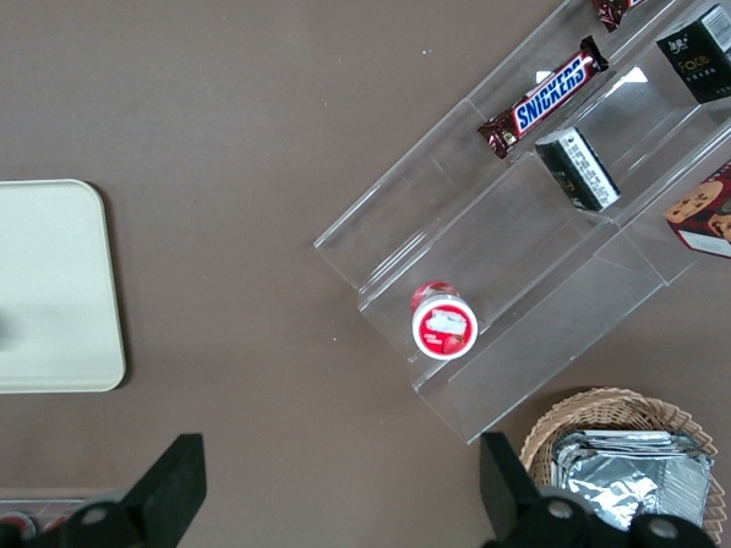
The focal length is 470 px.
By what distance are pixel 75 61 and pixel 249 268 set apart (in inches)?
12.00

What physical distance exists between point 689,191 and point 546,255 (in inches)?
5.18

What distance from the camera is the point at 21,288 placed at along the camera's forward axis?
0.592 m

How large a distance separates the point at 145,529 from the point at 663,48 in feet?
1.678

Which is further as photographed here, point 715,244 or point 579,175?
point 579,175

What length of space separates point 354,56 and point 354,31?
2.7cm

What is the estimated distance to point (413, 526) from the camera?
0.629 metres

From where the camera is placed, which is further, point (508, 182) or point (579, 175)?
point (508, 182)

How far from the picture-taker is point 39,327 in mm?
601

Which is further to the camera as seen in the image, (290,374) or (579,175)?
(290,374)

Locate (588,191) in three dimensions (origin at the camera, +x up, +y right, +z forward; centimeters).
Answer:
(7.1, 19.2, 40.0)

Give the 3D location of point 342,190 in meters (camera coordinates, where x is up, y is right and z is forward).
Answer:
(0.098, -0.027, 0.551)

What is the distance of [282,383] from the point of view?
0.600 m

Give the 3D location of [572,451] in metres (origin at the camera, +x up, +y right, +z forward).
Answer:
(-0.196, 0.227, 0.510)

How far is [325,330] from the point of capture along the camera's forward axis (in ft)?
1.917

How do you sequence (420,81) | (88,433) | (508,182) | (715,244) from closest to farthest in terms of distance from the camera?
(715,244)
(508,182)
(420,81)
(88,433)

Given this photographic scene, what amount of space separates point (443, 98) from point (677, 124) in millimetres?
255

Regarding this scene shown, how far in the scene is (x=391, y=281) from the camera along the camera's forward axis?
484 millimetres

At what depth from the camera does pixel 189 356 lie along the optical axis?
1.967ft

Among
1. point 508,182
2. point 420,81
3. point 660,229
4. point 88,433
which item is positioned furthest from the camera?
point 88,433

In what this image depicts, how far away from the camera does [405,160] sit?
21.28 inches

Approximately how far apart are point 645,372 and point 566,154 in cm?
33.6

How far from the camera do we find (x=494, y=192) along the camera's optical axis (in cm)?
46.5
